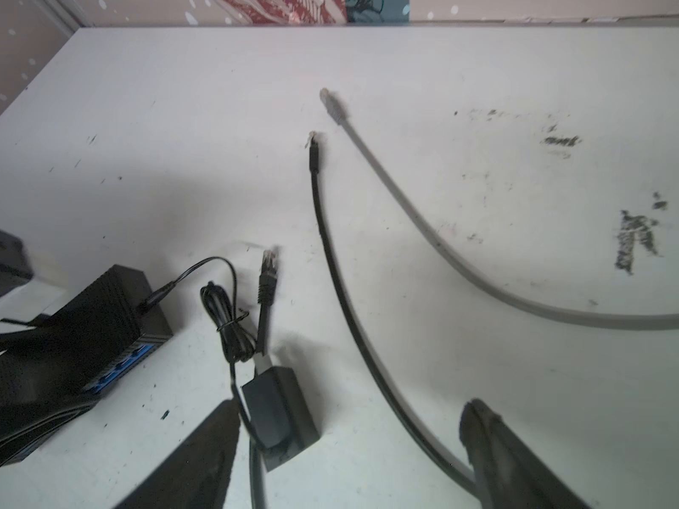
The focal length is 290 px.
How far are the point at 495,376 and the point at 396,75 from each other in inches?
11.48

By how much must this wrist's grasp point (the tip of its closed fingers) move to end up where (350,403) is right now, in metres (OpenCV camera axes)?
(0.005, 0.048, 0.105)

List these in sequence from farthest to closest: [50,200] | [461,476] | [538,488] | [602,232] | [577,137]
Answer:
[50,200] → [577,137] → [602,232] → [461,476] → [538,488]

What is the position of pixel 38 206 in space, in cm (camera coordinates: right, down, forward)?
(-36.7, -5.5, 36.5)

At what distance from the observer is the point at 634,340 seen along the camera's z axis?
174mm

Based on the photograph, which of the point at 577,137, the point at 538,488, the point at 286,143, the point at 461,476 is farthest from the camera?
the point at 286,143

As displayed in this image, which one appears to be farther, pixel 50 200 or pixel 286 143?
pixel 50 200

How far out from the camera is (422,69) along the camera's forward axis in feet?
0.999

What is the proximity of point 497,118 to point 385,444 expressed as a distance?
272 mm

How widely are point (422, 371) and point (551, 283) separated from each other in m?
0.109

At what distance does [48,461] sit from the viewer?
9.34 inches

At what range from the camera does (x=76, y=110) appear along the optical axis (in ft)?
1.418

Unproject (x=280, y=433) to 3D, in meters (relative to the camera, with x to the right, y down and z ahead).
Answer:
(-0.035, 0.101, 0.176)

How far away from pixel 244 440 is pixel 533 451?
188mm

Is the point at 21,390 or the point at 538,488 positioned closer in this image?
the point at 538,488

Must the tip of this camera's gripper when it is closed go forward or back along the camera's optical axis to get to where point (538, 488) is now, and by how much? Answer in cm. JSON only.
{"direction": "back", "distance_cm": 3.5}

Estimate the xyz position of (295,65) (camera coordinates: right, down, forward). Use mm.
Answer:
(-55, -222, 357)

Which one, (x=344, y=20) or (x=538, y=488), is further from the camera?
(x=344, y=20)

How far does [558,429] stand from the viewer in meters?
0.168

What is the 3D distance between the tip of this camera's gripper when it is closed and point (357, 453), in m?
0.118

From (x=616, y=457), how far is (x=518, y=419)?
51mm

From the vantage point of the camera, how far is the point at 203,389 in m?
0.229

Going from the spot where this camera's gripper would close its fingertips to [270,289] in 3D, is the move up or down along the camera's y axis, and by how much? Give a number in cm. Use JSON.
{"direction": "up", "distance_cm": 2.2}

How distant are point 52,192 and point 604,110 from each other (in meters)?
0.603

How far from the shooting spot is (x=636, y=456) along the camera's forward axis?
15.5 cm

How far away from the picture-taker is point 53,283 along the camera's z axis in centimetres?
16.0

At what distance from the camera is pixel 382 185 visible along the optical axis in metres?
0.260
